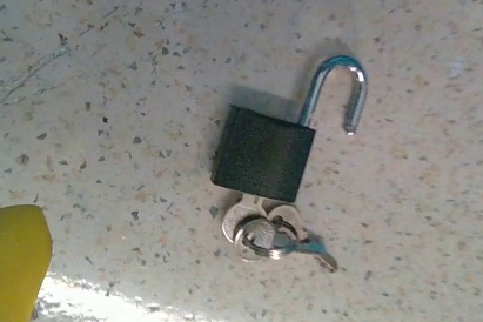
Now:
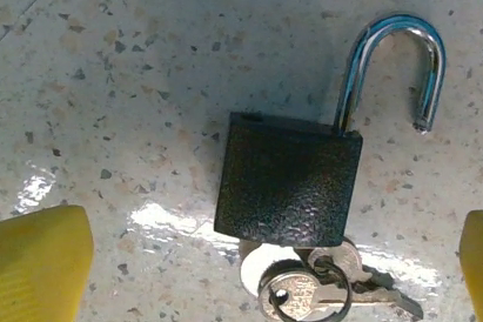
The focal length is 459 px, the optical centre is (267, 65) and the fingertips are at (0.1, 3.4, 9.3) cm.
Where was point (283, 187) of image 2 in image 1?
[266, 155]
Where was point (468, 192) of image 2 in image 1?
[372, 180]
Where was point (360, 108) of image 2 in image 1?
[315, 112]
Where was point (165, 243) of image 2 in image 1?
[169, 197]
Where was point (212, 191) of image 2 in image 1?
[209, 160]
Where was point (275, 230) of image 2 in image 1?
[256, 185]
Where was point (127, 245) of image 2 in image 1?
[142, 196]
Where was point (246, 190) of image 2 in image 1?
[241, 156]
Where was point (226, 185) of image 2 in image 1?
[226, 151]
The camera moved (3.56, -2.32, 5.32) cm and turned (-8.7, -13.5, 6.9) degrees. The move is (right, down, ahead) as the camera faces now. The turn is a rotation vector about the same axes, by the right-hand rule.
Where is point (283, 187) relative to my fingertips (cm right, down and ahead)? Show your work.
Match in image 1: (266, 155)
Lens distortion: small
Corrected for the turn = (266, 155) rotated by (8.7, 13.5, -6.9) degrees = (382, 79)
Parallax in y = 79 - 187 = -108 px
Pixels from centre = 79 - 65 = 14 px
Depth = (focal length * move down - pixels from centre * move ahead) / parallax = (459 * (-2.32) - 14 * 5.32) / (-108) = (-1064.88 - 74.48) / (-108) = -1139.36 / (-108) = 10.5 cm
Right of the camera = (x - centre x) * depth / focal length = (283 - 267) * 10.5 / 459 = 0.4 cm
Down from the camera = (y - centre y) * depth / focal length = (187 - 65) * 10.5 / 459 = 2.8 cm
From the fingertips = (right, down, depth) - fingertips = (0.4, 2.8, 10.5) - (0.1, 3.4, 9.3) = (0.3, -0.6, 1.2) cm
Between the fingers? maybe
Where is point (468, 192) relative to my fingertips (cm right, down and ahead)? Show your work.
Match in image 1: (372, 180)
Lens distortion: small
Corrected for the turn = (372, 180) rotated by (8.7, 13.5, -6.9) degrees = (500, 94)
Parallax in y = 94 - 192 = -98 px
Pixels from centre = 94 - 65 = 29 px
Depth = (focal length * move down - pixels from centre * move ahead) / parallax = (459 * (-2.32) - 29 * 5.32) / (-98) = (-1064.88 - 154.28) / (-98) = -1219.16 / (-98) = 12.4 cm
Right of the camera = (x - centre x) * depth / focal length = (468 - 267) * 12.4 / 459 = 5.4 cm
Down from the camera = (y - centre y) * depth / focal length = (192 - 65) * 12.4 / 459 = 3.4 cm
From the fingertips = (right, down, depth) - fingertips = (5.4, 3.4, 12.4) - (0.1, 3.4, 9.3) = (5.3, 0.0, 3.1) cm
Between the fingers? no
